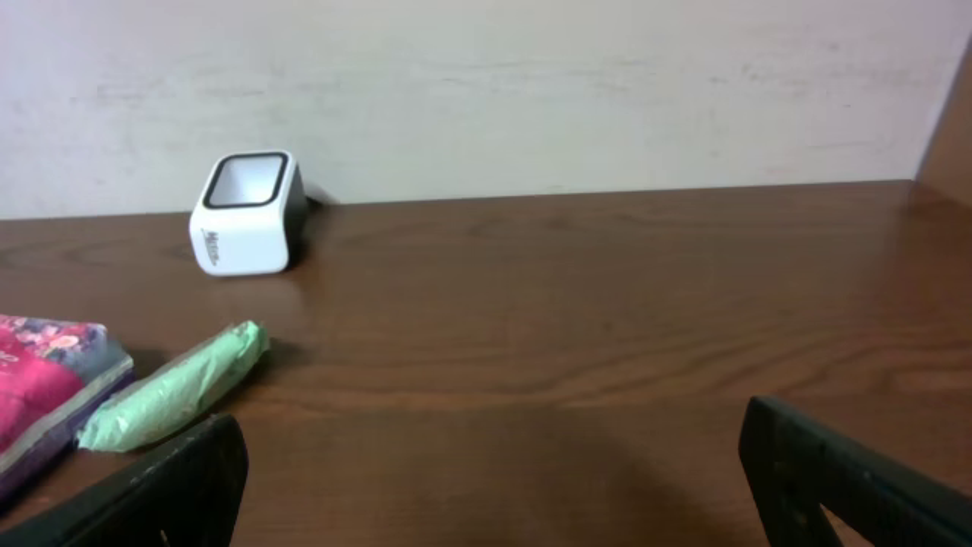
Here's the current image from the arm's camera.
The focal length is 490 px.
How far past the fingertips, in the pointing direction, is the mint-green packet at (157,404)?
approximately 0.156 metres

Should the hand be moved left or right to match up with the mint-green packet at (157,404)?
left

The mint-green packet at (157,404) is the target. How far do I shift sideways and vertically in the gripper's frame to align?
left by 0.192 metres, down by 0.120 metres

